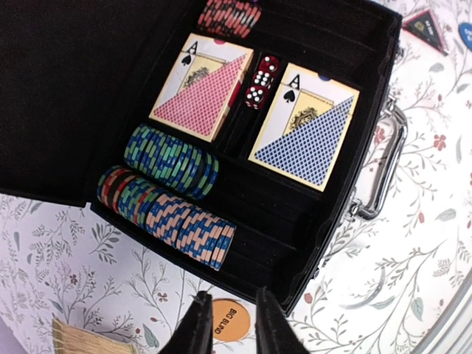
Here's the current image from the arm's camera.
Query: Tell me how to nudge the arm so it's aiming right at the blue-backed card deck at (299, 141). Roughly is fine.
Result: right: 50mm; up: 27mm
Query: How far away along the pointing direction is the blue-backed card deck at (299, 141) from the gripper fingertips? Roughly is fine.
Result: about 121mm
